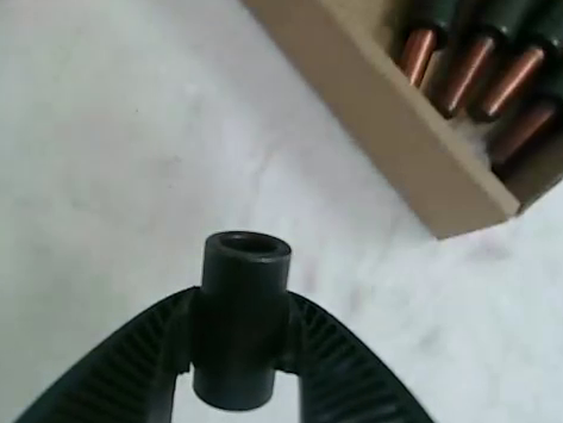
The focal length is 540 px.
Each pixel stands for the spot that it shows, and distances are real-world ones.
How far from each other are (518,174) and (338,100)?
6.9 centimetres

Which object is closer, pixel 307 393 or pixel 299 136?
pixel 307 393

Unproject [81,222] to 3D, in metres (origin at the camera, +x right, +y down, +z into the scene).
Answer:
(-0.065, 0.003, 0.172)

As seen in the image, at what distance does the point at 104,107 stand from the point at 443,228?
12.5 cm

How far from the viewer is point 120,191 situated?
0.581 ft

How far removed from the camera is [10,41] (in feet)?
0.601

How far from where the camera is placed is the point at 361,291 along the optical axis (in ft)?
0.617

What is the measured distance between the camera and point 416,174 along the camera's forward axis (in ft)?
0.598

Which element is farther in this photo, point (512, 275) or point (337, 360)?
point (512, 275)

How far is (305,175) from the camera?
192 millimetres

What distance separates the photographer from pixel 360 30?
16.3 cm

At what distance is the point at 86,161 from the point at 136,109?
0.025 m

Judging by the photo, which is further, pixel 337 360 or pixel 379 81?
pixel 379 81

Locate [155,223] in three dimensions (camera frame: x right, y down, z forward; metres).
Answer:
(-0.042, 0.004, 0.177)

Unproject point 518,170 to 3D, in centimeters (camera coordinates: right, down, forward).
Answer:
(8.5, -1.5, 19.9)

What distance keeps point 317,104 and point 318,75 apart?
0.039ft

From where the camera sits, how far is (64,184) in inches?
6.83

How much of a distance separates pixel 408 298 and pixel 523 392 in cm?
5.2

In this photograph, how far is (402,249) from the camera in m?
0.196

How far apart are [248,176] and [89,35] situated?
76mm

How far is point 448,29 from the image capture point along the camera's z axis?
0.198 meters
